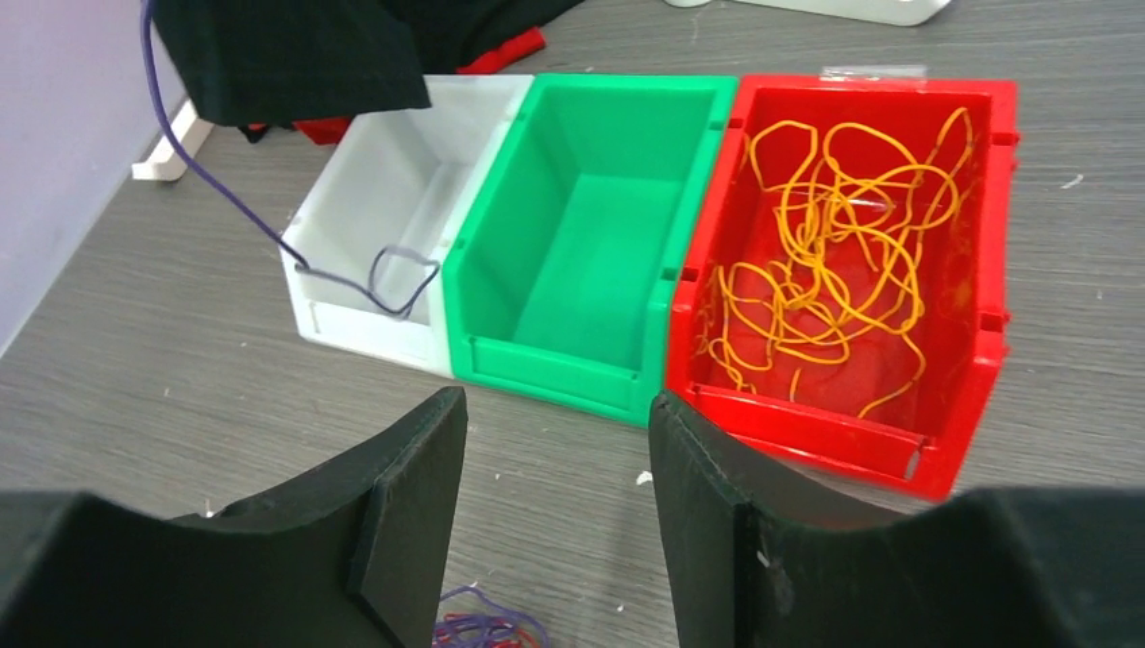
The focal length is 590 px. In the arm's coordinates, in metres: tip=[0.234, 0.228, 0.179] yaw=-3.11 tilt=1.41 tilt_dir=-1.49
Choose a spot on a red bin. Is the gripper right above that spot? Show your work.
Red bin: at (993, 338)
Where the gripper would land: (665, 530)
Error right in the picture ≈ 0.136 m
Error up in the picture ≈ 0.043 m
Picture right, in the arm's axes = (cos(yaw), sin(yaw)) = (cos(-3.11), sin(-3.11)) = (-1.000, -0.032)
Picture up, in the arm's axes = (-sin(yaw), cos(yaw)) = (0.032, -1.000)
Move = error right × picture right + error up × picture up = 0.136 × (-1.000, -0.032) + 0.043 × (0.032, -1.000) = (-0.135, -0.047) m
Target = tip + move = (0.234, 0.228) + (-0.135, -0.047) = (0.099, 0.181) m
Length of the move = √((-0.135)² + (-0.047)²) = 0.143 m
Lined up (within 0.02 m)? 0.143 ≥ 0.02, so no
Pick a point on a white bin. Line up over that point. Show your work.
White bin: at (365, 176)
Where the gripper would land: (665, 530)
Error right in the picture ≈ -0.168 m
Error up in the picture ≈ 0.225 m
Picture right, in the arm's axes = (cos(yaw), sin(yaw)) = (cos(-3.11), sin(-3.11)) = (-1.000, -0.032)
Picture up, in the arm's axes = (-sin(yaw), cos(yaw)) = (0.032, -1.000)
Move = error right × picture right + error up × picture up = -0.168 × (-1.000, -0.032) + 0.225 × (0.032, -1.000) = (0.175, -0.220) m
Target = tip + move = (0.234, 0.228) + (0.175, -0.220) = (0.409, 0.008) m
Length of the move = √(0.175² + (-0.220)²) = 0.281 m
Already lined up (within 0.02 m)? 0.281 ≥ 0.02, so no
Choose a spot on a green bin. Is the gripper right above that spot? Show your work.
Green bin: at (594, 230)
Where the gripper would land: (665, 530)
Error right in the picture ≈ -0.027 m
Error up in the picture ≈ 0.189 m
Picture right, in the arm's axes = (cos(yaw), sin(yaw)) = (cos(-3.11), sin(-3.11)) = (-1.000, -0.032)
Picture up, in the arm's axes = (-sin(yaw), cos(yaw)) = (0.032, -1.000)
Move = error right × picture right + error up × picture up = -0.027 × (-1.000, -0.032) + 0.189 × (0.032, -1.000) = (0.033, -0.188) m
Target = tip + move = (0.234, 0.228) + (0.033, -0.188) = (0.267, 0.040) m
Length of the move = √(0.033² + (-0.188)²) = 0.191 m
Lined up (within 0.02 m)? 0.191 ≥ 0.02, so no
